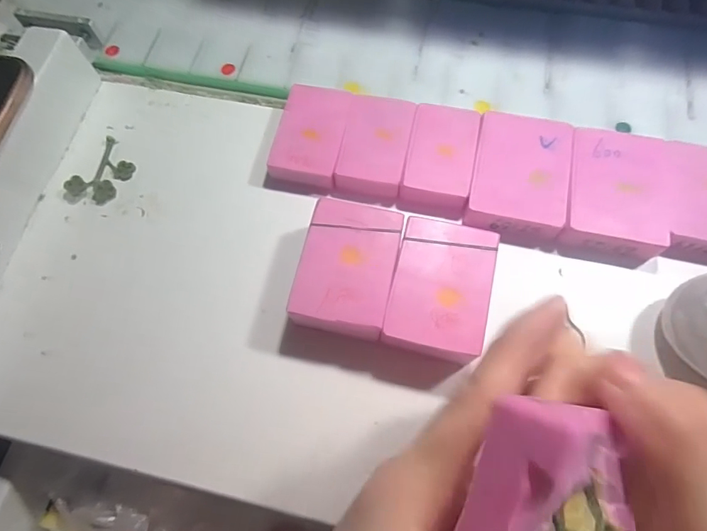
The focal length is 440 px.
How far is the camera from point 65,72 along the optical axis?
306 millimetres

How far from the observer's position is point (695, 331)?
22.6cm

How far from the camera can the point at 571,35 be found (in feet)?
1.094

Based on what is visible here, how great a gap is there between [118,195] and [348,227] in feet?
0.555

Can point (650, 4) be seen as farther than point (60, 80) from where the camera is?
Yes

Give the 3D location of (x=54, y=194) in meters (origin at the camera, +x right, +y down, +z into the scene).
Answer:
(-0.209, -0.050, 0.306)

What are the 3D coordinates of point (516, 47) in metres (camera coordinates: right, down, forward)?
(0.122, -0.163, 0.329)

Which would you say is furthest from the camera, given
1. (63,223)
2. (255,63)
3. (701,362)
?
(255,63)

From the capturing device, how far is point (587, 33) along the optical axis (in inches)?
13.12

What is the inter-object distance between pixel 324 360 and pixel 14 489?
226 millimetres

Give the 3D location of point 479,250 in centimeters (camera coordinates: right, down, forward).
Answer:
(7.0, -0.9, 24.4)

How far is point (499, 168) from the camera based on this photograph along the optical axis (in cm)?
27.9

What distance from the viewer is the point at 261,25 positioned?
0.348m

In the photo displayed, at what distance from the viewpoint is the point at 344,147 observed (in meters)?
0.291

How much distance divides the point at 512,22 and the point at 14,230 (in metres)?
0.386

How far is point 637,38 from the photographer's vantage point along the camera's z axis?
33.1 centimetres

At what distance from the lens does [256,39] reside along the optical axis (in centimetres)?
34.3

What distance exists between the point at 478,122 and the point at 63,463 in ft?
1.176

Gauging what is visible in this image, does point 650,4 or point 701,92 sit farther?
point 650,4

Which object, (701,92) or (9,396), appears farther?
(701,92)

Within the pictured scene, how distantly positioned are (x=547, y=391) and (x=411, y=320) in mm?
95

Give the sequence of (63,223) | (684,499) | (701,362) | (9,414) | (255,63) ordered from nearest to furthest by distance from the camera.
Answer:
(684,499), (701,362), (9,414), (63,223), (255,63)

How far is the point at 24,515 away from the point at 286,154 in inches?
11.81
